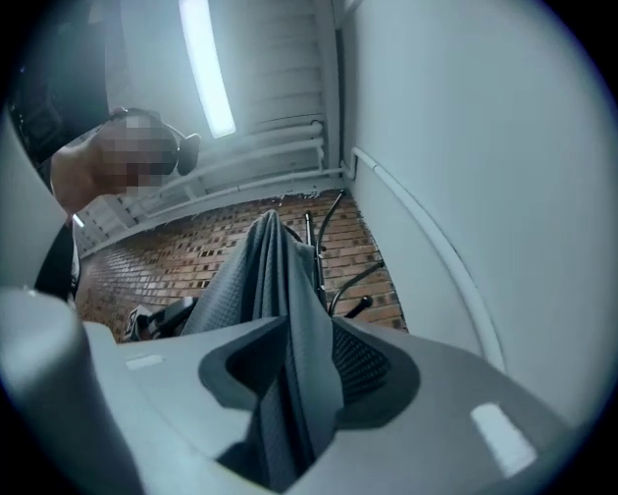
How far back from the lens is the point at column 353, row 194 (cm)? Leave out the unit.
113.5

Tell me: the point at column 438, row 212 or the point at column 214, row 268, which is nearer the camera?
point at column 438, row 212

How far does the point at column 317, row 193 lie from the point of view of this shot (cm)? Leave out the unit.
122.9

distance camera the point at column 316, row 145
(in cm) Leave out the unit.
109.6

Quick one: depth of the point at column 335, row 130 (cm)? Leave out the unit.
106.1

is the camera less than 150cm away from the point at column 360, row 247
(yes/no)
yes

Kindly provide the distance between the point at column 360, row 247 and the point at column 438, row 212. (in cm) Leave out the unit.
51.0

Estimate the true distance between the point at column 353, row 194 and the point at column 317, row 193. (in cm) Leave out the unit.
30.9

